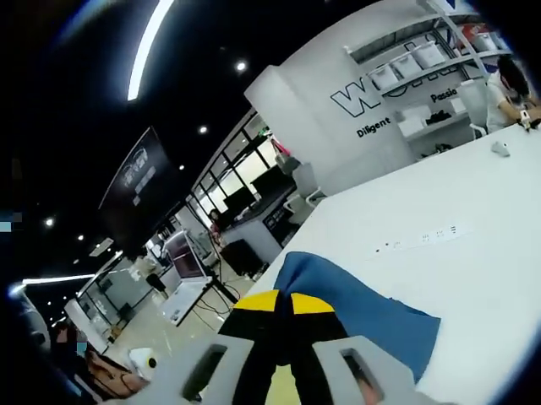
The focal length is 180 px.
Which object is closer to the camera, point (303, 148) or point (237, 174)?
point (303, 148)

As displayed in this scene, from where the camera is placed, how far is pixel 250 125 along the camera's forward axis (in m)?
3.529

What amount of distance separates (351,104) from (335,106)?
24.0cm

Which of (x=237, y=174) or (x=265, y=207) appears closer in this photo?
(x=265, y=207)

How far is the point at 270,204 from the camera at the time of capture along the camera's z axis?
241.1 centimetres

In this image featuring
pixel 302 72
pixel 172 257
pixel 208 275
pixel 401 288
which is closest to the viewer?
pixel 401 288

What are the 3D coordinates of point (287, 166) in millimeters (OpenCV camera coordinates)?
(107, -655, 2602)

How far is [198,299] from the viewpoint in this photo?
0.566m

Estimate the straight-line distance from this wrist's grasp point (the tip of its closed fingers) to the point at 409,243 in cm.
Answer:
40.5

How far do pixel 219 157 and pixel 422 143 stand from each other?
4562mm

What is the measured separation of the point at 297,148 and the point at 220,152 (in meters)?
2.626

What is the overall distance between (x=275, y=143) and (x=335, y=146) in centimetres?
87.5

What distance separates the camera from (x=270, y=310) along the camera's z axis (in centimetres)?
8.4

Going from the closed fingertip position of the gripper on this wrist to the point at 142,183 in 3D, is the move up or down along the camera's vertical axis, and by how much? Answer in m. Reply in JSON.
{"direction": "up", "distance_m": 0.163}

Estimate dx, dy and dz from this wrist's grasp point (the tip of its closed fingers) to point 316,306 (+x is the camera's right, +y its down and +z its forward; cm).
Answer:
(0.9, -0.1, -3.9)

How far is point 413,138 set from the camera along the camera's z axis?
51.86 inches

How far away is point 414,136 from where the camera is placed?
4.289 ft

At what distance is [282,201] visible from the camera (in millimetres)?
2533

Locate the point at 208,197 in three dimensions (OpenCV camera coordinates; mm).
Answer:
(-2446, -433, 5695)

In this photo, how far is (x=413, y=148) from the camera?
1700 mm

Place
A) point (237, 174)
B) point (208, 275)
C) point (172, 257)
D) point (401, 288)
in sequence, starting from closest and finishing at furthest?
1. point (401, 288)
2. point (208, 275)
3. point (172, 257)
4. point (237, 174)

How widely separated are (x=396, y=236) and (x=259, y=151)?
3.685 metres

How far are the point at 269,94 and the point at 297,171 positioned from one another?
4.323 ft

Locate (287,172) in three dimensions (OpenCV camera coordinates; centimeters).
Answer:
(10.8, -57.4, 264.5)

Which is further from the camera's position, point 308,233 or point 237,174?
point 237,174

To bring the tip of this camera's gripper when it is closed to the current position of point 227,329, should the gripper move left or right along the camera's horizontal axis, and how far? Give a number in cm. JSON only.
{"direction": "left", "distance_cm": 3.5}

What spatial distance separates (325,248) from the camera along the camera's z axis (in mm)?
632
